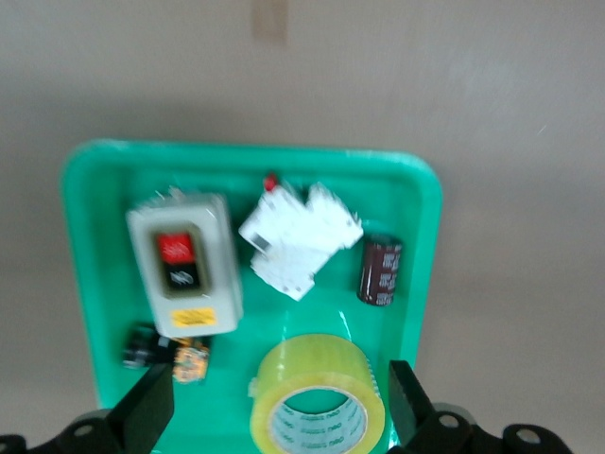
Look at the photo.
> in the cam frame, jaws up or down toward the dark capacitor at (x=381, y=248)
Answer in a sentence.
Per the wrist feed, pointing the jaws at the dark capacitor at (x=381, y=248) needs a move up.
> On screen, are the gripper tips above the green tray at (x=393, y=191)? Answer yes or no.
No.
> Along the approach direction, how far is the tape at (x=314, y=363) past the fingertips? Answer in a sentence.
The fingertips would draw level with the tape after a forward move of 4.8 inches.
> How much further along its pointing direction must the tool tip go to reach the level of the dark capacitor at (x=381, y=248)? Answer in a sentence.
Moving straight along its axis, the tool tip reaches the level of the dark capacitor at (x=381, y=248) after 4.4 inches.
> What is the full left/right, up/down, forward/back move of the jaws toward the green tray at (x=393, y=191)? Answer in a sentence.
Your fingertips get to the green tray if you move the hand 3.1 inches right, 3.2 inches up and 4.9 inches forward.
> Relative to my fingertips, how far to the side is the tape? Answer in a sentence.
The lateral move that lines the hand up with the tape is 0.7 inches right.
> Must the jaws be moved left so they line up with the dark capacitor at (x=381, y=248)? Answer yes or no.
no
